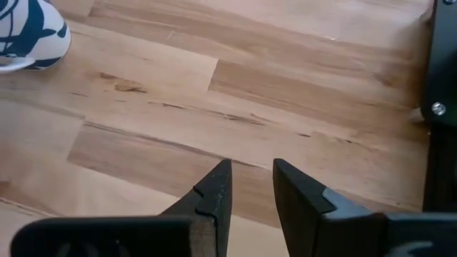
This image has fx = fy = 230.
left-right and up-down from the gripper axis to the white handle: Left: 0.19 meters, then up: 0.04 meters.
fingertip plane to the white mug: 0.11 meters.
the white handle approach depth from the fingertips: 0.11 meters.
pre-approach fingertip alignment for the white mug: Left: 0.17 meters, then up: 0.06 meters.
